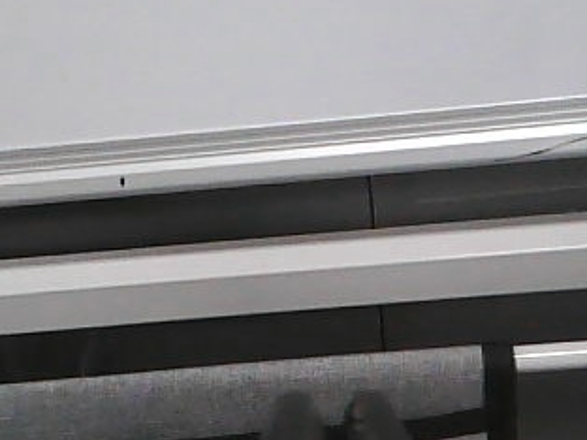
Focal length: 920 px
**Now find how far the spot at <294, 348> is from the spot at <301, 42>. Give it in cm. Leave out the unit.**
12.7

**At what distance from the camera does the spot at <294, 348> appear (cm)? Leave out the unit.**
34.6

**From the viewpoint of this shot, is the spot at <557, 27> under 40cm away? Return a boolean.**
true

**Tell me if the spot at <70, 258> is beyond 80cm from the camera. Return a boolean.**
false

